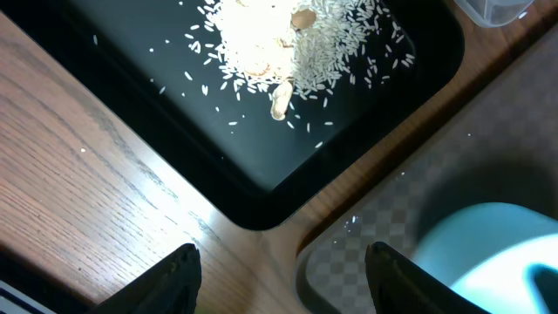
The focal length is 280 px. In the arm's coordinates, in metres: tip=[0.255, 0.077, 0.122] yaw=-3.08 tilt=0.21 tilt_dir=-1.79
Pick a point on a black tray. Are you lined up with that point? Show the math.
Black tray: at (256, 168)
Where the gripper would land: (270, 158)
Error right in the image ≈ -0.011 m
Error up in the image ≈ -0.008 m
Image right, in the arm's axes = (cos(yaw), sin(yaw)) = (cos(-3.08), sin(-3.08)) = (-0.998, -0.062)
Image up, in the arm's axes = (-sin(yaw), cos(yaw)) = (0.062, -0.998)
Move = error right * image right + error up * image up = -0.011 * (-0.998, -0.062) + (-0.008) * (0.062, -0.998) = (0.010, 0.009) m
Target = tip + move = (0.255, 0.077) + (0.010, 0.009) = (0.265, 0.086) m
Distance to move = sqrt(0.010^2 + 0.009^2) = 0.013 m
Lined up (within 0.02 m)? 0.013 < 0.02, so yes
